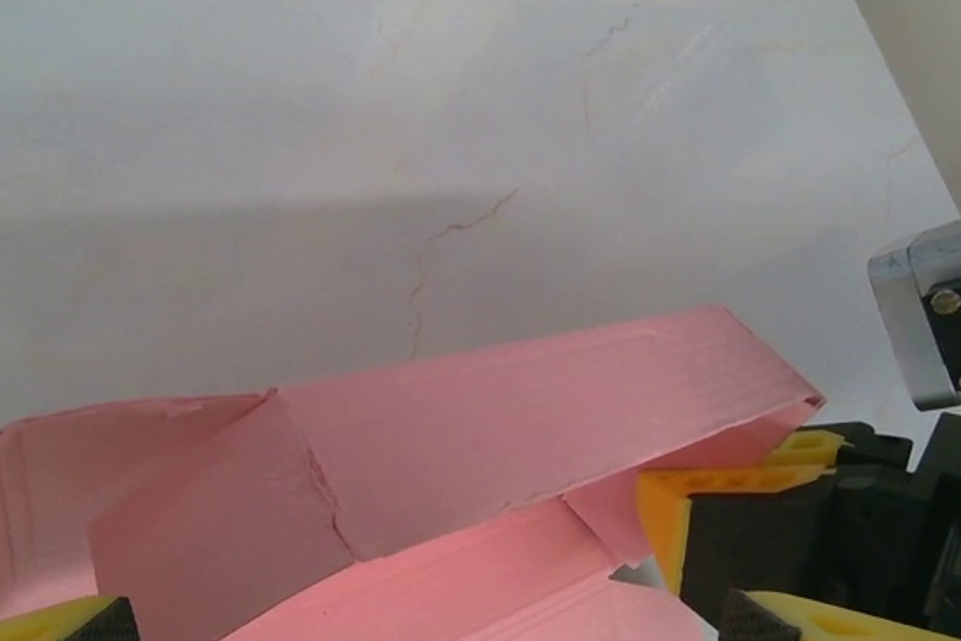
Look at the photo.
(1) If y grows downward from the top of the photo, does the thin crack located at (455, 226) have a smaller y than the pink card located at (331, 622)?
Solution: yes
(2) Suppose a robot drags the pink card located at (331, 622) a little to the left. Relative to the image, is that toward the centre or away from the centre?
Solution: away from the centre
